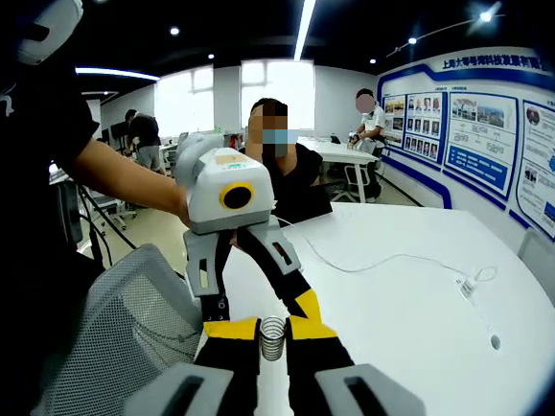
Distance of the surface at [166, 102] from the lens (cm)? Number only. 403.3
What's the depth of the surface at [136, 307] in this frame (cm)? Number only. 21.2
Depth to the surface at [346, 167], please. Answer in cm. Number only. 225.1
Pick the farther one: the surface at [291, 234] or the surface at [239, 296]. surface at [291, 234]
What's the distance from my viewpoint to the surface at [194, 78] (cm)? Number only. 383.6
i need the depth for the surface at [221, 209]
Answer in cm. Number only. 15.8
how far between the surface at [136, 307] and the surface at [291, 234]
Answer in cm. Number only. 43.3
